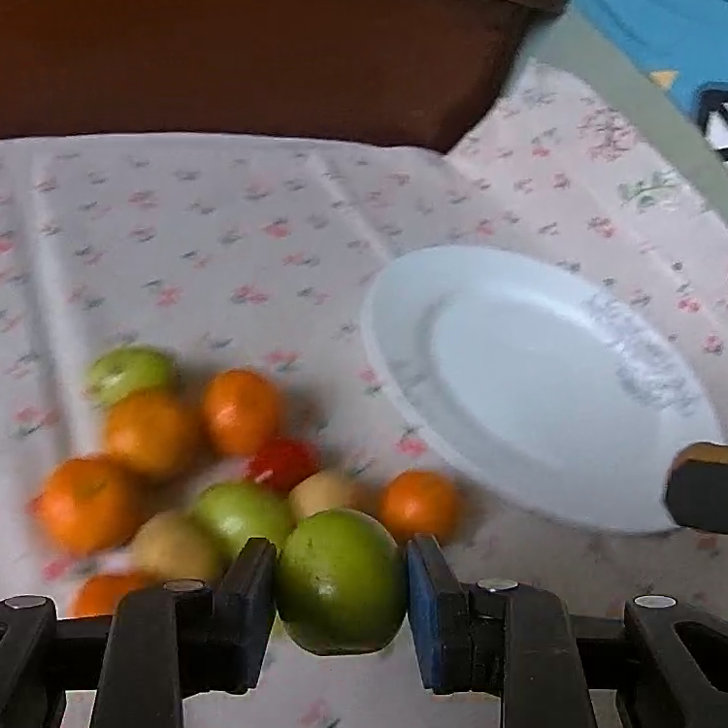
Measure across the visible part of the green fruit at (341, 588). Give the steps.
Real size ≈ 2.9 cm
Endpoints: (339, 508), (343, 653)
Size in pixels = √((343 - 339)² + (653 - 508)²) = 145 px
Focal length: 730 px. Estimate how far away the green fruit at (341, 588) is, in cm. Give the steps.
Depth = focal length · real size / size in pixels = 730 · 2.9 / 145 = 14.6 cm
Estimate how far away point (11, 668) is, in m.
0.075
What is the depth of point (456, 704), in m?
0.222
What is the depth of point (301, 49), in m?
0.431
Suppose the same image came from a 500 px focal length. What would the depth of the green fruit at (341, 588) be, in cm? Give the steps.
Depth = focal length · real size / size in pixels = 500 · 2.9 / 145 = 10.0 cm
